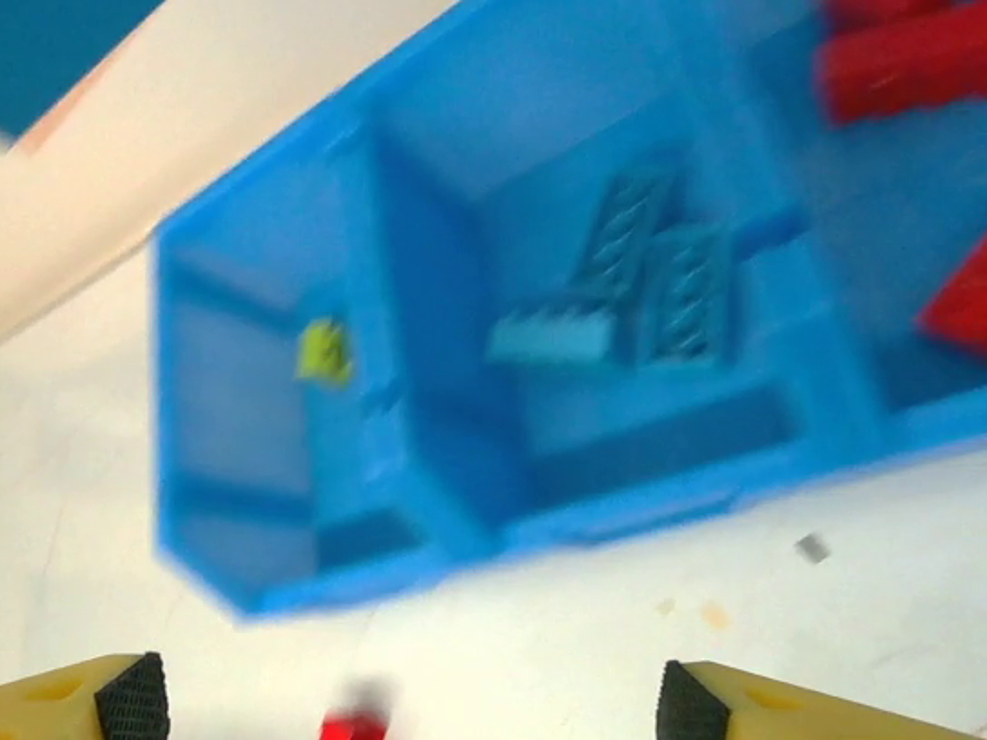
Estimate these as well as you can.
After mirroring the image left-to-right, is the blue brick at <690, 263> on the left or right side?
left

To blur out the blue brick at <690, 263> for privacy, which half of the image should I blur, left or right?
right

